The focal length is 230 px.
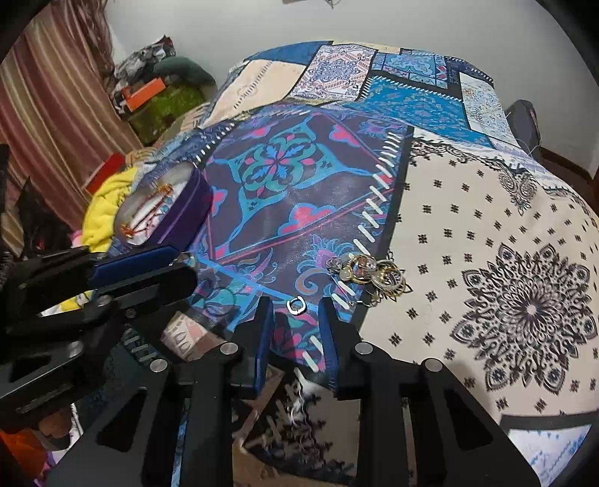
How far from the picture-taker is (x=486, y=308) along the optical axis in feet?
0.314

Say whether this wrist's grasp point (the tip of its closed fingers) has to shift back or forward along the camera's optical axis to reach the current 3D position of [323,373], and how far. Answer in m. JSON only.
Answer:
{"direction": "back", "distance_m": 0.026}

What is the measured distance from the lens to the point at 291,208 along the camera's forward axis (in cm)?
16.7

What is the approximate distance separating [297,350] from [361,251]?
0.241 feet

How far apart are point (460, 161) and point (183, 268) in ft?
0.679

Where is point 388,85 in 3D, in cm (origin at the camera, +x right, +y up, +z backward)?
(21.2, 35.6, -38.3)

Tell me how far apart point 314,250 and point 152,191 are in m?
0.172

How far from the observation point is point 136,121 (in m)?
1.218

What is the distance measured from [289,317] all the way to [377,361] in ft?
0.231

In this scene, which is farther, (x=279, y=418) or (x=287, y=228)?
(x=287, y=228)

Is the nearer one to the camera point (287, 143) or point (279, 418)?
point (279, 418)

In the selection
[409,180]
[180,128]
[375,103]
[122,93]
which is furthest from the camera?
[122,93]

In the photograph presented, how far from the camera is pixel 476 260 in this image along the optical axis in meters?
0.118

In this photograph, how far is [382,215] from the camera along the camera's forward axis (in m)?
0.148

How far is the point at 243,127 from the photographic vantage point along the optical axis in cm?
24.8

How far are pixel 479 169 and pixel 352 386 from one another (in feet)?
0.606

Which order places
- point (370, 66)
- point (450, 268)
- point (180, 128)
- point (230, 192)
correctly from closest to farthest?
point (450, 268) < point (230, 192) < point (370, 66) < point (180, 128)

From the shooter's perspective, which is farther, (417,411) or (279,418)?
(279,418)

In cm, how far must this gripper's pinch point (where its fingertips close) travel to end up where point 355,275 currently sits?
4.4

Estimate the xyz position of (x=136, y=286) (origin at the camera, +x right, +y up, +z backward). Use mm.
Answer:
(-70, -17, -86)

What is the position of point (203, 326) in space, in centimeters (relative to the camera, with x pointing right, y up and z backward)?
(-5.7, -5.0, -13.5)

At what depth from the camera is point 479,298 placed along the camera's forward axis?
10.2 cm

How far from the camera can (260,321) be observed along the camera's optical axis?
0.308 feet

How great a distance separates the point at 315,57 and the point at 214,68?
1216mm

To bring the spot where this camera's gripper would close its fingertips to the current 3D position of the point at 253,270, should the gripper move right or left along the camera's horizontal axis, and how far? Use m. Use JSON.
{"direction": "left", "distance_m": 0.027}

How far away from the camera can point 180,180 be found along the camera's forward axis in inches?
7.34

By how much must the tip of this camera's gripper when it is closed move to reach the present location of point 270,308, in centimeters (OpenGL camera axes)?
(-1.2, 0.7, 2.0)
